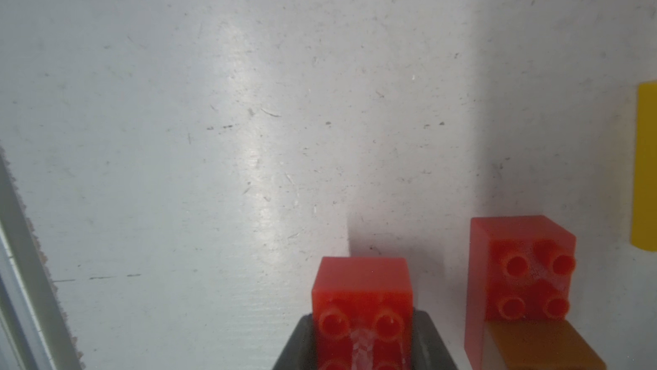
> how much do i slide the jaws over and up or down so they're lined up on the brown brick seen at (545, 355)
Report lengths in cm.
6.2 to the right and 0.4 down
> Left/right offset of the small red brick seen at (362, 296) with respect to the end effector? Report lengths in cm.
0.2 to the right
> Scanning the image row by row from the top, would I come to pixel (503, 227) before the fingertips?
yes
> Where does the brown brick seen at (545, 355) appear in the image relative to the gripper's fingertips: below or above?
below
